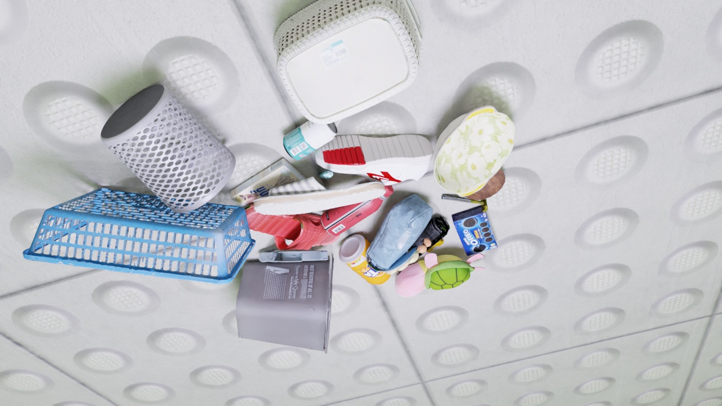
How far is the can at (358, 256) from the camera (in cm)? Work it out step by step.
Edges: (343, 240), (386, 281)
True size ≈ 14.7 cm
Size in the image = √((386 − 343)² + (281 − 240)²) = 59 px
Focal length ≈ 520 px
Distance = focal length × true size ÷ size in the image = 520 × 14.7 ÷ 59 = 129.6 cm
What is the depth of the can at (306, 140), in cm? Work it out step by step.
Edges: (286, 152), (334, 122)
True size ≈ 10.9 cm
Size in the image = √((334 − 286)² + (152 − 122)²) = 57 px
Distance = focal length × true size ÷ size in the image = 520 × 10.9 ÷ 57 = 99.4 cm
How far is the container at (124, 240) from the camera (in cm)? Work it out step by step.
Edges: (40, 220), (252, 248)
True size ≈ 41.1 cm
Size in the image = √((252 − 40)² + (248 − 220)²) = 214 px
Distance = focal length × true size ÷ size in the image = 520 × 41.1 ÷ 214 = 99.9 cm
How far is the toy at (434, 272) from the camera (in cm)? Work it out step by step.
Edges: (396, 275), (483, 257)
True size ≈ 22.9 cm
Size in the image = √((483 − 396)² + (275 − 257)²) = 89 px
Distance = focal length × true size ÷ size in the image = 520 × 22.9 ÷ 89 = 133.8 cm
